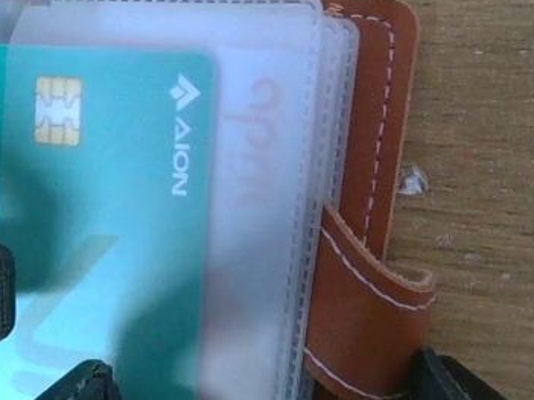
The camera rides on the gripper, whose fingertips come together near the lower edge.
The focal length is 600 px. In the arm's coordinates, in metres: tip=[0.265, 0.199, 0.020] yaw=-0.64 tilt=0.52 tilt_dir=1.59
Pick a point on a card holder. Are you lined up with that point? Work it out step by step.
Card holder: at (368, 311)
Spot straight below the gripper: (267, 392)
Error right in the picture ≈ 0.017 m
Error up in the picture ≈ 0.015 m
Picture right, in the arm's axes = (cos(yaw), sin(yaw)) = (cos(-0.64), sin(-0.64)) = (0.802, -0.597)
Picture up, in the arm's axes = (-sin(yaw), cos(yaw)) = (0.597, 0.802)
Move = error right × picture right + error up × picture up = 0.017 × (0.802, -0.597) + 0.015 × (0.597, 0.802) = (0.023, 0.002) m
Goal = tip + move = (0.265, 0.199) + (0.023, 0.002) = (0.288, 0.201) m
Distance to move = √(0.023² + 0.002²) = 0.023 m
Lined up (within 0.02 m)? 0.023 ≥ 0.02, so no
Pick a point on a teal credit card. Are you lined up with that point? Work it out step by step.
Teal credit card: at (70, 154)
Spot straight below the gripper: (267, 392)
Error right in the picture ≈ -0.030 m
Error up in the picture ≈ 0.039 m
Picture right, in the arm's axes = (cos(yaw), sin(yaw)) = (cos(-0.64), sin(-0.64)) = (0.802, -0.597)
Picture up, in the arm's axes = (-sin(yaw), cos(yaw)) = (0.597, 0.802)
Move = error right × picture right + error up × picture up = -0.030 × (0.802, -0.597) + 0.039 × (0.597, 0.802) = (-0.001, 0.049) m
Goal = tip + move = (0.265, 0.199) + (-0.001, 0.049) = (0.264, 0.248) m
Distance to move = √((-0.001)² + 0.049²) = 0.049 m
Lined up (within 0.02 m)? 0.049 ≥ 0.02, so no
